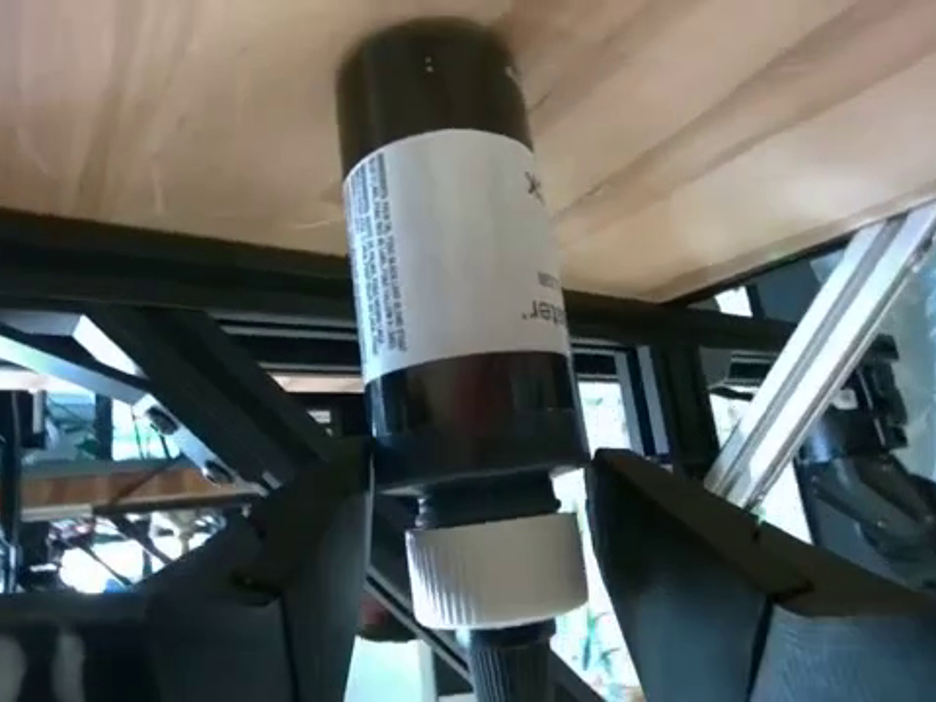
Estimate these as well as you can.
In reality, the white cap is 14 mm wide.
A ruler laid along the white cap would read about 25 mm.
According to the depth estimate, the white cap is 90 mm from the camera.
